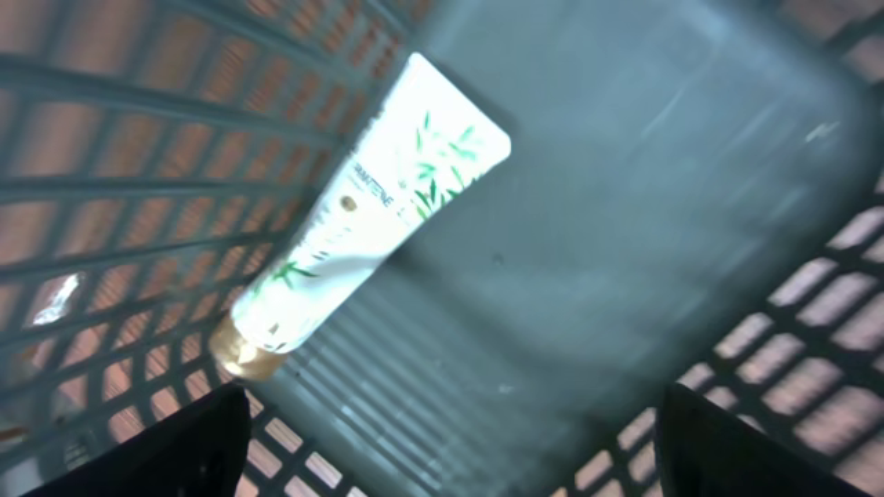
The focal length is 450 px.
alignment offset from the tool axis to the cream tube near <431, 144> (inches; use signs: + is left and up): +0.2, +0.7
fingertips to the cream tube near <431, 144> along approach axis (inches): 6.7
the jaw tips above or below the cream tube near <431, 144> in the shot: below
